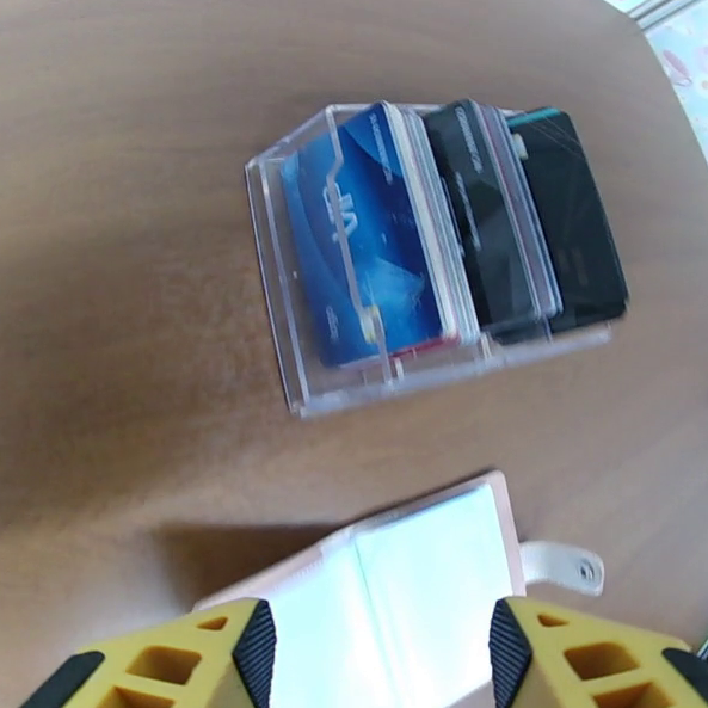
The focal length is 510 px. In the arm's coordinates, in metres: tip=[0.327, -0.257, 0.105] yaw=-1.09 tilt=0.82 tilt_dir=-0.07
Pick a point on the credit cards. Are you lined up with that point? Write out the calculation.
Credit cards: pixel (412, 241)
Where the gripper would land if it went straight down: (267, 541)
Gap right in the picture ≈ 0.028 m
Gap up in the picture ≈ 0.098 m
Picture right, in the arm's axes = (cos(yaw), sin(yaw)) = (cos(-1.09), sin(-1.09)) = (0.462, -0.887)
Picture up, in the arm's axes = (-sin(yaw), cos(yaw)) = (0.887, 0.462)
Move = gap right * picture right + gap up * picture up = 0.028 * (0.462, -0.887) + 0.098 * (0.887, 0.462) = (0.100, 0.020) m
Target = tip + move = (0.327, -0.257) + (0.100, 0.020) = (0.427, -0.237) m
Length of the move = sqrt(0.100^2 + 0.020^2) = 0.102 m
Lined up (within 0.02 m)? 0.102 >= 0.02, so no
